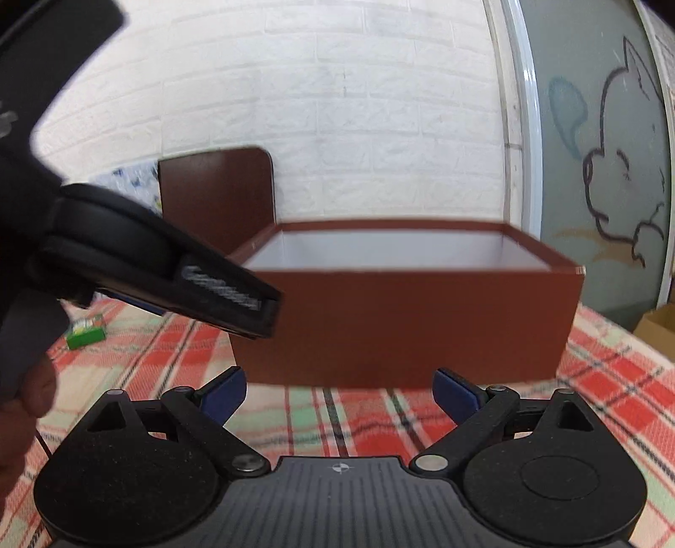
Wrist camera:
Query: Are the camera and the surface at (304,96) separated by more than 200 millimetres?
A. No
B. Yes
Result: B
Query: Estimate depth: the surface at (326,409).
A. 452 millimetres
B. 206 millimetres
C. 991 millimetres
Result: B
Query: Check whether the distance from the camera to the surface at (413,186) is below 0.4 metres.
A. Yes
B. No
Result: B
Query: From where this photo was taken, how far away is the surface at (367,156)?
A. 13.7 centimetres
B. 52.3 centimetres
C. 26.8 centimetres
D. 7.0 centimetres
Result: B
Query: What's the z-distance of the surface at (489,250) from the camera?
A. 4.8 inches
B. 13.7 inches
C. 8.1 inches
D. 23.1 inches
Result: B
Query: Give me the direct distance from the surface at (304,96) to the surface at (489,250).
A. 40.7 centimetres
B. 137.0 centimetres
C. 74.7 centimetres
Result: A
